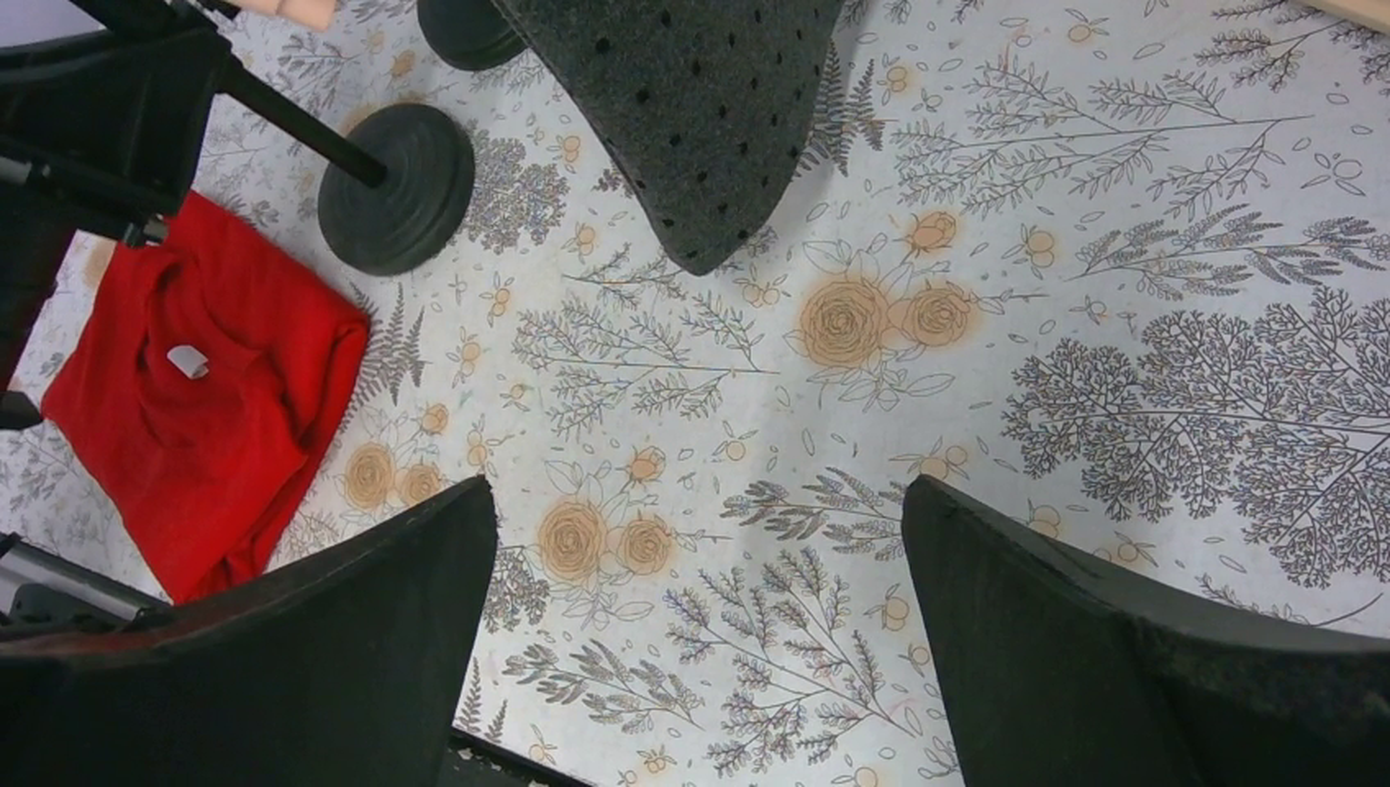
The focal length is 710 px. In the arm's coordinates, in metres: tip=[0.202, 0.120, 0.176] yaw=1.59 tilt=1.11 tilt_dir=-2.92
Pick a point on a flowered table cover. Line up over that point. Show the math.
Flowered table cover: pixel (1148, 328)
Where the gripper would land: (859, 516)
Error right in the picture: about 0.117 m
Error up in the picture: about 0.071 m
Picture right, in the arm's axes = (cos(yaw), sin(yaw)) = (cos(1.59), sin(1.59)) = (-0.019, 1.000)
Picture up, in the arm's axes = (-sin(yaw), cos(yaw)) = (-1.000, -0.019)
Move = error right * picture right + error up * picture up = 0.117 * (-0.019, 1.000) + 0.071 * (-1.000, -0.019) = (-0.073, 0.116) m
Target = tip + move = (0.202, 0.120) + (-0.073, 0.116) = (0.129, 0.236) m
Length of the move = sqrt((-0.073)^2 + 0.116^2) = 0.137 m
Lined up before moving (within 0.02 m)? 0.137 >= 0.02, so no
